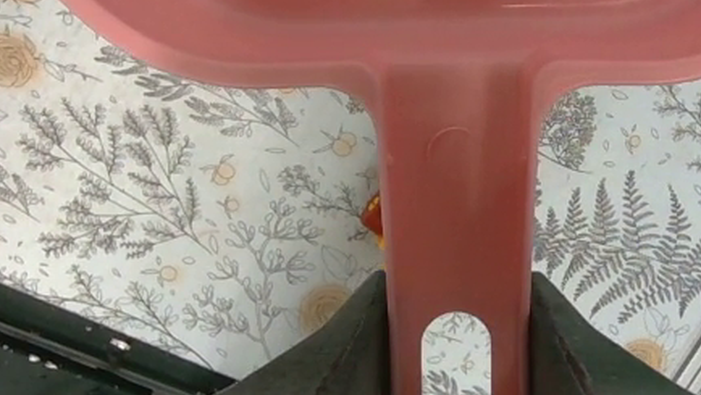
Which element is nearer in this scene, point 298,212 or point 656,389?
point 656,389

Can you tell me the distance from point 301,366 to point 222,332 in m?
0.356

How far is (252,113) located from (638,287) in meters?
0.273

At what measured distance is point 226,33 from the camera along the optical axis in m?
0.124

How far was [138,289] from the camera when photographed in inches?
16.77

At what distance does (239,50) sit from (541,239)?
0.349 metres

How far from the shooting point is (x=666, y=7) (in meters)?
0.124

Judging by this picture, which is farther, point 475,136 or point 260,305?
point 260,305

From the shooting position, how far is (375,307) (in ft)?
0.392

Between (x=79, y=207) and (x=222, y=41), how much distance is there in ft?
1.044

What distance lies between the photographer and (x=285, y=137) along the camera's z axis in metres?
0.407

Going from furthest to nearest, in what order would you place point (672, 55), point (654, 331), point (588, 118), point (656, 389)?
point (654, 331), point (588, 118), point (672, 55), point (656, 389)

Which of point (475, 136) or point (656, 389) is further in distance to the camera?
point (475, 136)

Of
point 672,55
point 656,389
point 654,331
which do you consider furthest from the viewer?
point 654,331

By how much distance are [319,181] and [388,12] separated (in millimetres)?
279

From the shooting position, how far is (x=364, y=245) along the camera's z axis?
16.80 inches

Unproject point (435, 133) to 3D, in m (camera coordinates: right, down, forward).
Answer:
(0.014, -0.010, 0.113)

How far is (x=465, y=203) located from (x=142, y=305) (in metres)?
0.347

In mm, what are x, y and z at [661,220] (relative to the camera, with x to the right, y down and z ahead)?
(205, 15, 435)

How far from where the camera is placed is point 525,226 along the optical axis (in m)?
0.116

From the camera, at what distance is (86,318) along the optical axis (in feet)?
1.421

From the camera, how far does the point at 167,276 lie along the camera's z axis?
1.395 ft

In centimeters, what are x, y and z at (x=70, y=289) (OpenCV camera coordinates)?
(-15.6, 5.2, 42.3)
